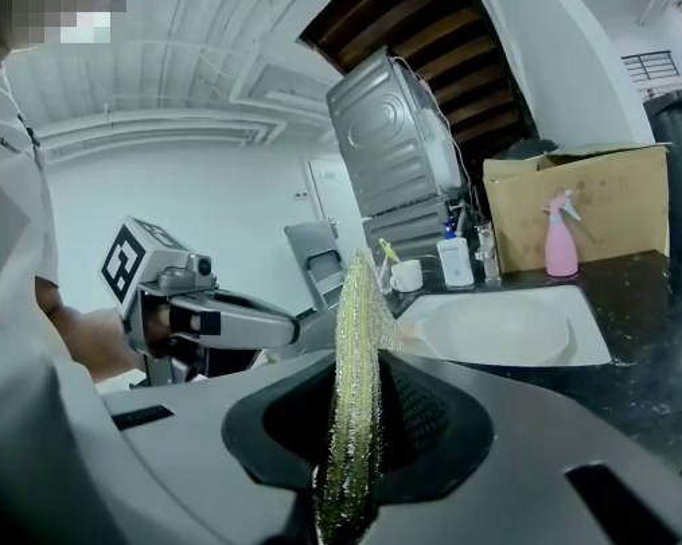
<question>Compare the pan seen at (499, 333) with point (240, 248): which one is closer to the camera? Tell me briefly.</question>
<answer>Going with the pan seen at (499, 333).</answer>
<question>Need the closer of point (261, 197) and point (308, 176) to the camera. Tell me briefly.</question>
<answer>Going with point (261, 197).</answer>
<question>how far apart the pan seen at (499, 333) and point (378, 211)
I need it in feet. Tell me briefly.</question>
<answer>Best guess: 2.8 feet.</answer>
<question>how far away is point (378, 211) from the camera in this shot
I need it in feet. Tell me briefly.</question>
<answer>I'd estimate 3.5 feet.</answer>
